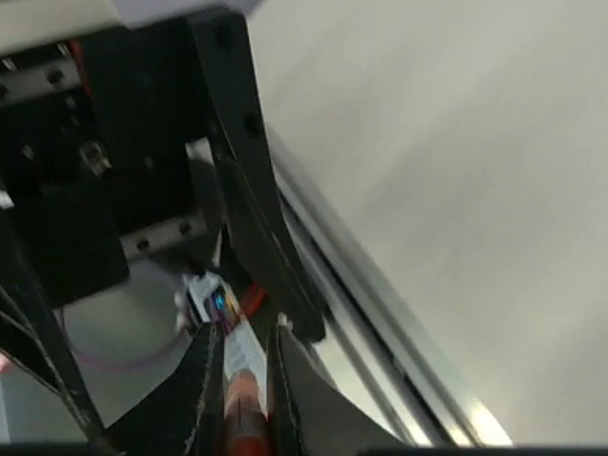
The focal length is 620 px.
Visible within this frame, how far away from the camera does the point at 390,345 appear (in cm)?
45.8

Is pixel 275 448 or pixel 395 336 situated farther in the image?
pixel 395 336

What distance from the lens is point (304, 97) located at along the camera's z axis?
23.62 inches

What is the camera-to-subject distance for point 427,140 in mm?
499

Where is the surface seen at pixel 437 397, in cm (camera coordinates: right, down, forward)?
(9.1, 11.6, 42.4)

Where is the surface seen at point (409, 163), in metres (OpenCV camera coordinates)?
(0.084, -0.051, 0.501)

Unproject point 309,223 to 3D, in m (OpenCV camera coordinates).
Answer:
(0.004, -0.004, 0.544)

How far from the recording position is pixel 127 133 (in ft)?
0.732

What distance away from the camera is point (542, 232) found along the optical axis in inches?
16.50

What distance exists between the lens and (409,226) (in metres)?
0.482

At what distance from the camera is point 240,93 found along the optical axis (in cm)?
21.7

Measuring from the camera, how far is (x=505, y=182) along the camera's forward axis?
1.468ft

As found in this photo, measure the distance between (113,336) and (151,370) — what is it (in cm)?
7.8

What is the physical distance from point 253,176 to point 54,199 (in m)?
0.075

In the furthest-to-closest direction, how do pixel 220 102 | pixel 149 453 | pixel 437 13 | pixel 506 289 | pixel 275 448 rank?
pixel 437 13 → pixel 506 289 → pixel 220 102 → pixel 275 448 → pixel 149 453

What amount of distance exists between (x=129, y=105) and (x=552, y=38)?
13.99 inches

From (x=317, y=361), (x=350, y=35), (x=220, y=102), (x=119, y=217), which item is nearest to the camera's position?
(x=220, y=102)

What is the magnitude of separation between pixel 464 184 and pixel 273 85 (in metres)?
0.252

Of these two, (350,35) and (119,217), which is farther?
(350,35)

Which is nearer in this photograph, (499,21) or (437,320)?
(437,320)

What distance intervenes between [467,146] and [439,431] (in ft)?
0.686

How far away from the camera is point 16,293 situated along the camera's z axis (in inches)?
7.09

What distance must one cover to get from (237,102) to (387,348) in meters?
0.289
